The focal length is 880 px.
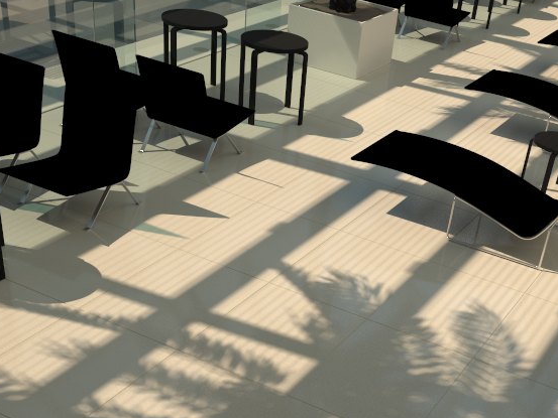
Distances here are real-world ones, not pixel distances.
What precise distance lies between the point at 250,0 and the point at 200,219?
5211 mm

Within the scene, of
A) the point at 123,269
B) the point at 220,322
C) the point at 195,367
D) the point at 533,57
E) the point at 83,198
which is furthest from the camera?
the point at 533,57

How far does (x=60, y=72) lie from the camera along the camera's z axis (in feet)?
30.9

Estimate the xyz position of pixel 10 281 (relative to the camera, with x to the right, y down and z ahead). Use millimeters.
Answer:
(-1870, 514, 6347)

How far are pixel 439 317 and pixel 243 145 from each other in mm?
3363

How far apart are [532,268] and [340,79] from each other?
4.72 metres

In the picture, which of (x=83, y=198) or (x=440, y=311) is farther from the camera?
(x=83, y=198)

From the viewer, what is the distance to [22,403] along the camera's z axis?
16.7 feet

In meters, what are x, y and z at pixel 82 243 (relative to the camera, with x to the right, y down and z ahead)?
(-1.49, 0.27, 6.94)

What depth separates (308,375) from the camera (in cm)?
557

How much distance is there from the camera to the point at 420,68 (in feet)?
39.3

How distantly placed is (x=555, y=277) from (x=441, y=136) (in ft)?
10.0

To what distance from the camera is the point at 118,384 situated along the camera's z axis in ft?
17.5

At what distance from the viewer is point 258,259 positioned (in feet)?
22.8

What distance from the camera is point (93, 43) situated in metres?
8.49

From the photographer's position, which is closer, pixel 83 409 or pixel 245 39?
pixel 83 409

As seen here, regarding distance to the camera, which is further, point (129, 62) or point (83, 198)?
point (129, 62)

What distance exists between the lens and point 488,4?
51.7 feet

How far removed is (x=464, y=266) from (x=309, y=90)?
421 centimetres

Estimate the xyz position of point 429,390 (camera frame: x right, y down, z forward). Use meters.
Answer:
(0.96, 1.13, 5.51)

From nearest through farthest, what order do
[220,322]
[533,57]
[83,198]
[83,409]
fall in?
1. [83,409]
2. [220,322]
3. [83,198]
4. [533,57]

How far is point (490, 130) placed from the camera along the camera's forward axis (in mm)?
10125

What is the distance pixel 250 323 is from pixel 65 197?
92.7 inches
